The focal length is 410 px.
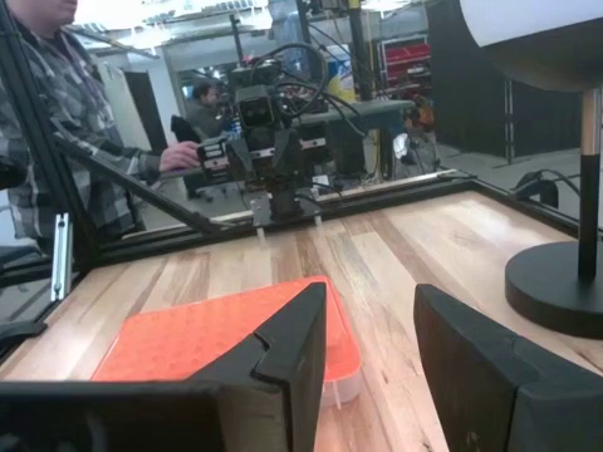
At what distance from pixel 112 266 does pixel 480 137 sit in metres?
3.679

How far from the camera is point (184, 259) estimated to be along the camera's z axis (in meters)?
0.700

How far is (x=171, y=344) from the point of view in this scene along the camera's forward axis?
342mm

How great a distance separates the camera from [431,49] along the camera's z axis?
3.922 m

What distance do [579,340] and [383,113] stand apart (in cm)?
112.7

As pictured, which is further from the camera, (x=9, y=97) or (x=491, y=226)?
(x=9, y=97)

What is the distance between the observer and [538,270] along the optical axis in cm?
40.1

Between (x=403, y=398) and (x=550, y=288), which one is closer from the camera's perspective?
(x=403, y=398)

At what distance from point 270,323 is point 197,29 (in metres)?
4.701

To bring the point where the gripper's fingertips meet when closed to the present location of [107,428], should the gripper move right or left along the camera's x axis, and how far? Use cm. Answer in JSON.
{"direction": "left", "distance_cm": 3.6}

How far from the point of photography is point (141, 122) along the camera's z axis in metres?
4.532

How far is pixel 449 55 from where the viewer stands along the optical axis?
3750mm

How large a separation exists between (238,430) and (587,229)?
1.404ft

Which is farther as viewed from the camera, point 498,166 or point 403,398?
point 498,166

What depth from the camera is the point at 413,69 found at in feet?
13.366

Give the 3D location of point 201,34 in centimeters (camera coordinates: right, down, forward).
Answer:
(-100.4, -194.2, 421.5)

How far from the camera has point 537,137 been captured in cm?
337.5

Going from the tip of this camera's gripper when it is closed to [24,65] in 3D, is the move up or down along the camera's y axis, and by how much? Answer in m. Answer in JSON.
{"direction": "up", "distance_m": 0.274}

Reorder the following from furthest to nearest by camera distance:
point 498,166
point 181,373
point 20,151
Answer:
point 498,166, point 20,151, point 181,373

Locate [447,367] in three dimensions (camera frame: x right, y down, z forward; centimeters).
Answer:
(3.0, 2.9, 8.0)

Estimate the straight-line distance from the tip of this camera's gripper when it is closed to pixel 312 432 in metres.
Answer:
0.038

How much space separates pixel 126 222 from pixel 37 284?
0.199 meters

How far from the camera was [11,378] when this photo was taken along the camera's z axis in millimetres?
450

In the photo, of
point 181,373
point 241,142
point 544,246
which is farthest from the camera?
point 241,142

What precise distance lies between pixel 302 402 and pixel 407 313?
0.377 meters

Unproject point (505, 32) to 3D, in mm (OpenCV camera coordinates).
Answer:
(162, -154, 310)

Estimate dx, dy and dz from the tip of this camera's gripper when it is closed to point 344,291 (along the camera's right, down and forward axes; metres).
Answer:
(0.034, 0.061, 0.383)
